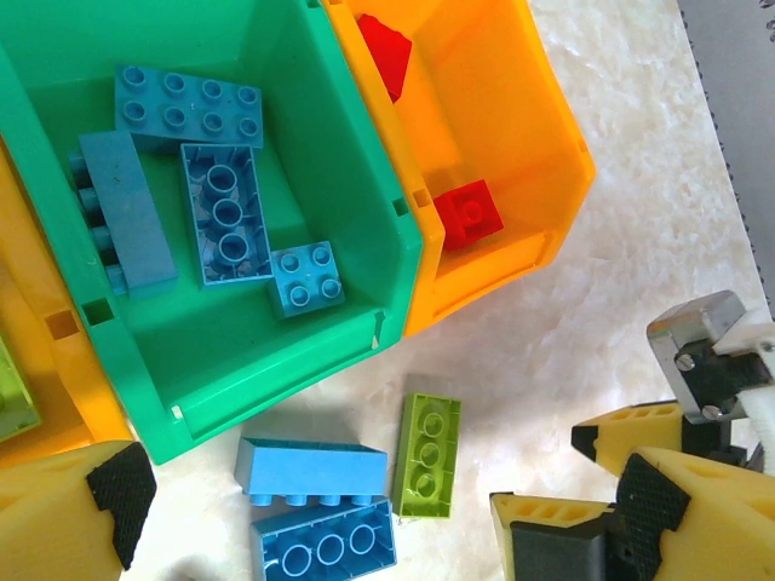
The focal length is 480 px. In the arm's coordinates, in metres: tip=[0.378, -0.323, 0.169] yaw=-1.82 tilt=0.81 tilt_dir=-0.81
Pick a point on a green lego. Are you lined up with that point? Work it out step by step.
Green lego: at (424, 478)
Spot straight below the gripper: (242, 428)
Error right in the picture ~ 0.106 m
Error up in the picture ~ -0.032 m
Picture right, in the arm's axes = (cos(yaw), sin(yaw)) = (cos(-1.82), sin(-1.82)) = (-0.247, -0.969)
Picture up, in the arm's axes = (-sin(yaw), cos(yaw)) = (0.969, -0.247)
Move = error right * picture right + error up * picture up = 0.106 * (-0.247, -0.969) + (-0.032) * (0.969, -0.247) = (-0.057, -0.095) m
New position = tip + move = (0.378, -0.323) + (-0.057, -0.095) = (0.321, -0.418) m
Length of the move = sqrt((-0.057)**2 + (-0.095)**2) = 0.111 m
Lined up (within 0.02 m)? 0.111 >= 0.02, so no
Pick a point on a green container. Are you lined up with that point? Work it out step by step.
Green container: at (195, 357)
Spot straight below the gripper: (242, 428)
Error right in the picture ~ -0.017 m
Error up in the picture ~ 0.030 m
Picture right, in the arm's axes = (cos(yaw), sin(yaw)) = (cos(-1.82), sin(-1.82)) = (-0.247, -0.969)
Picture up, in the arm's axes = (-sin(yaw), cos(yaw)) = (0.969, -0.247)
Move = error right * picture right + error up * picture up = -0.017 * (-0.247, -0.969) + 0.030 * (0.969, -0.247) = (0.033, 0.009) m
New position = tip + move = (0.378, -0.323) + (0.033, 0.009) = (0.411, -0.314) m
Length of the move = sqrt(0.033**2 + 0.009**2) = 0.034 m
Lined up (within 0.02 m)? 0.034 >= 0.02, so no
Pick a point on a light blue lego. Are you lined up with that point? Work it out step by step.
Light blue lego: at (167, 109)
Spot straight below the gripper: (242, 428)
Error right in the picture ~ -0.041 m
Error up in the picture ~ 0.136 m
Picture right, in the arm's axes = (cos(yaw), sin(yaw)) = (cos(-1.82), sin(-1.82)) = (-0.247, -0.969)
Picture up, in the arm's axes = (-sin(yaw), cos(yaw)) = (0.969, -0.247)
Move = error right * picture right + error up * picture up = -0.041 * (-0.247, -0.969) + 0.136 * (0.969, -0.247) = (0.142, 0.006) m
New position = tip + move = (0.378, -0.323) + (0.142, 0.006) = (0.520, -0.317) m
Length of the move = sqrt(0.142**2 + 0.006**2) = 0.142 m
Lined up (within 0.02 m)? 0.142 >= 0.02, so no
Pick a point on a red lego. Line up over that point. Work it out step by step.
Red lego: at (466, 208)
Spot straight below the gripper: (242, 428)
Error right in the picture ~ 0.122 m
Error up in the picture ~ 0.120 m
Picture right, in the arm's axes = (cos(yaw), sin(yaw)) = (cos(-1.82), sin(-1.82)) = (-0.247, -0.969)
Picture up, in the arm's axes = (-sin(yaw), cos(yaw)) = (0.969, -0.247)
Move = error right * picture right + error up * picture up = 0.122 * (-0.247, -0.969) + 0.120 * (0.969, -0.247) = (0.086, -0.148) m
New position = tip + move = (0.378, -0.323) + (0.086, -0.148) = (0.464, -0.471) m
Length of the move = sqrt(0.086**2 + (-0.148)**2) = 0.171 m
Lined up before moving (within 0.02 m)? 0.171 >= 0.02, so no
